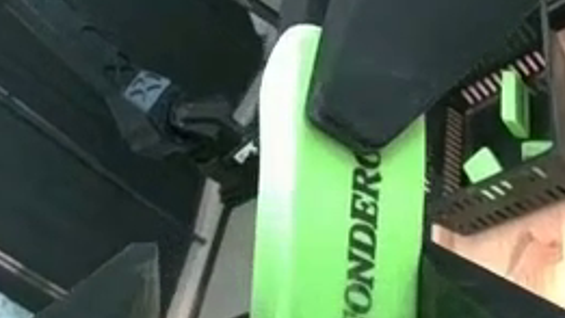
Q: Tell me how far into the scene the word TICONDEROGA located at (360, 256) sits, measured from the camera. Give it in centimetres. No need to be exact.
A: Estimated at 9 cm.
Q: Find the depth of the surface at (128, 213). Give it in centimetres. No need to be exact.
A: Roughly 259 cm.
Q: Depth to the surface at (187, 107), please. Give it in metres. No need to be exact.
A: Roughly 0.72 m.
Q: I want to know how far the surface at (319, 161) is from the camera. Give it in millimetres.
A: Its depth is about 95 mm.
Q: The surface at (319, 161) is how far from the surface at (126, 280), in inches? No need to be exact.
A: roughly 1 in
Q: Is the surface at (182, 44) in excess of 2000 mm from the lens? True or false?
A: True.
